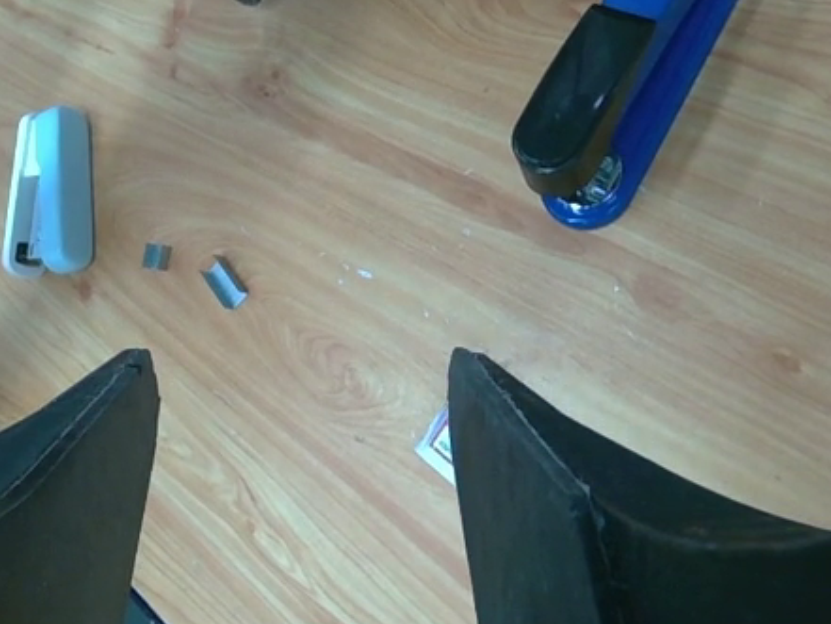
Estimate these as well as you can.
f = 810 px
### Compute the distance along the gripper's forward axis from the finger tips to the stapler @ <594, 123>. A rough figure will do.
Around 13 centimeters forward.

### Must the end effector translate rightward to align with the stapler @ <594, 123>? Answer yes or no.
yes

